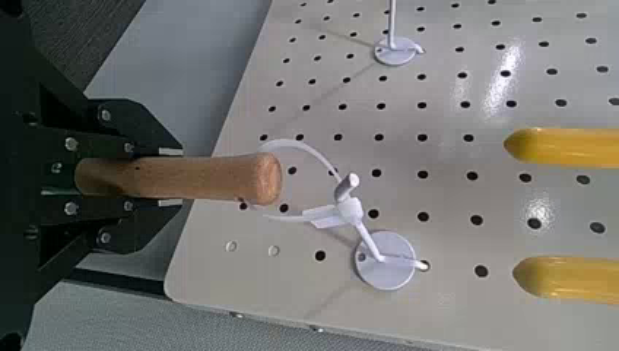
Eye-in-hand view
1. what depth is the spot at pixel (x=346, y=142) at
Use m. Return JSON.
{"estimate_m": 0.224}
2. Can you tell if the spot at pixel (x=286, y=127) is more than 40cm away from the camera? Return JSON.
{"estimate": false}
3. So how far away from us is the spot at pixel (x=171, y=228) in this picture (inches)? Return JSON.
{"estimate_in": 10.5}
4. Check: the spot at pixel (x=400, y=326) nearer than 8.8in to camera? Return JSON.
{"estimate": true}
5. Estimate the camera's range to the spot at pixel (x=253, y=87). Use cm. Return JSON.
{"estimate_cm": 27.6}
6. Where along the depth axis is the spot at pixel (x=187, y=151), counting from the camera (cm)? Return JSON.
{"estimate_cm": 30.6}
